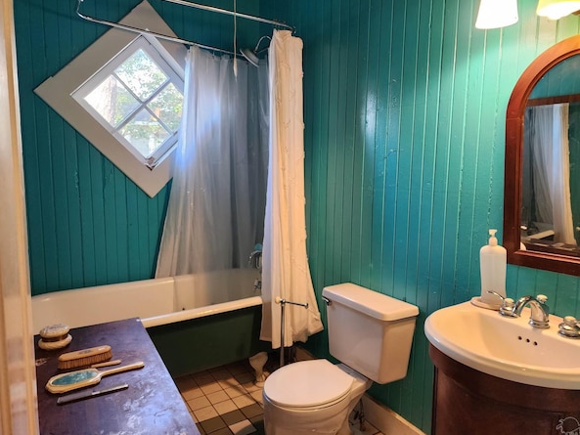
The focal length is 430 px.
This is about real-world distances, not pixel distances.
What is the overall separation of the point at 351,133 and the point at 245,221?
116 centimetres

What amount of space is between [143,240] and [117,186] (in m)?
0.43

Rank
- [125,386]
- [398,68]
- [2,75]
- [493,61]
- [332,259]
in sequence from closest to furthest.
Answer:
1. [2,75]
2. [125,386]
3. [493,61]
4. [398,68]
5. [332,259]

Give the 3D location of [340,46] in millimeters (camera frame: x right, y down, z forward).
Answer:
(303, -1016, 2518)

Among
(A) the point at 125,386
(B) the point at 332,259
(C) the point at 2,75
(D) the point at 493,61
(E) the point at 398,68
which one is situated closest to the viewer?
(C) the point at 2,75

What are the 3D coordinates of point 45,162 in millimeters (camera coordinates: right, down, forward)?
(-1569, -352, 2765)

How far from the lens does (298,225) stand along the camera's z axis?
2714 mm

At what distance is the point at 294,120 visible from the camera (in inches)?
104

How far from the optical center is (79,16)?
2668 mm

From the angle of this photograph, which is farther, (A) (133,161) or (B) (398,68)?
(A) (133,161)

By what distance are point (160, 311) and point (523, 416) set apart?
2434 millimetres

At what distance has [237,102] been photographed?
3158mm

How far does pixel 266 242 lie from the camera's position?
2.74 m

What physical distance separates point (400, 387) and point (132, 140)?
8.02ft

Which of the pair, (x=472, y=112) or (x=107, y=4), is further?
(x=107, y=4)

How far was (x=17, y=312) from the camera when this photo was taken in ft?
1.69

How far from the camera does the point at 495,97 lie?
1.72 meters

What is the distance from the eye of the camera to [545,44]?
1.55 m

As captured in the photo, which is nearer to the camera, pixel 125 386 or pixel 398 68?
pixel 125 386

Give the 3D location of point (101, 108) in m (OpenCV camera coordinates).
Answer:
(-1.34, -0.78, 3.05)

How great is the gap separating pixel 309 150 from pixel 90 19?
1.59 metres

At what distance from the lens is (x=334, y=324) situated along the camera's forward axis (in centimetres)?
231

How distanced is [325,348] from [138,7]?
2665 mm
